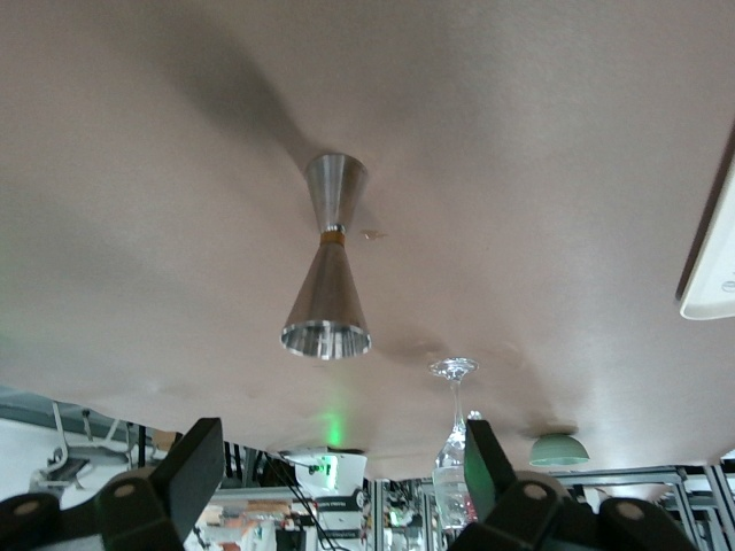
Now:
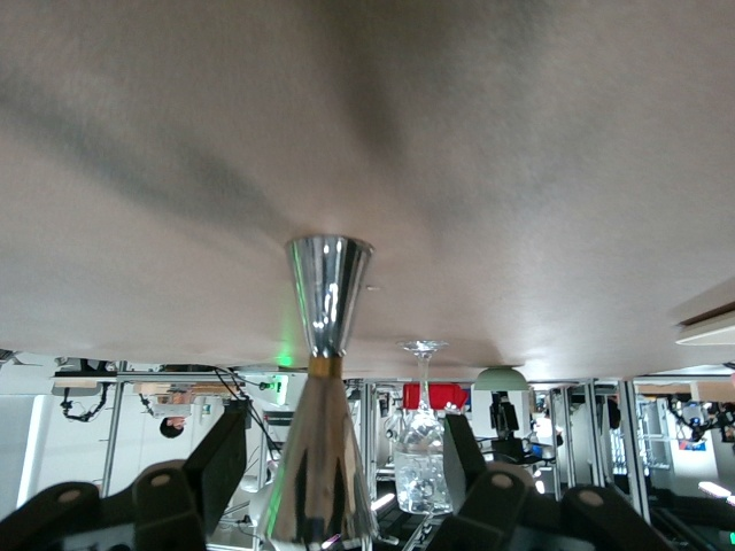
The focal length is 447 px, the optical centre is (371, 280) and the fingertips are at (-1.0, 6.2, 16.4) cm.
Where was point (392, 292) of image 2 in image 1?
[397, 245]
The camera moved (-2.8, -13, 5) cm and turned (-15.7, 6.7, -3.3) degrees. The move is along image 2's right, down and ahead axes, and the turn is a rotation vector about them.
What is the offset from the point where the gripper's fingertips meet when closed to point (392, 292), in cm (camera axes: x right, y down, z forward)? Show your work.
Match in image 1: (397, 245)
Lens distortion: small
Corrected for the turn = (397, 245) rotated by (15.7, -6.7, 3.3) degrees = (350, 116)
Disparity in y = 116 - 292 = -176 px
Pixels from centre = 116 - 280 = -164 px
Depth = (focal length * move down - pixels from centre * move ahead) / disparity = (447 * (-13) - (-164) * 5) / (-176) = (-5811 - (-820)) / (-176) = -4991 / (-176) = 28.4 cm
Right of the camera = (x - centre x) * depth / focal length = (392 - 371) * 28.4 / 447 = 1.3 cm
Down from the camera = (y - centre y) * depth / focal length = (292 - 280) * 28.4 / 447 = 0.8 cm
From the fingertips = (right, down, depth) - fingertips = (1.3, 0.8, 28.4) - (-1.0, 6.2, 16.4) = (2.3, -5.4, 12.0) cm
Would the fingertips close on that exact spot? no
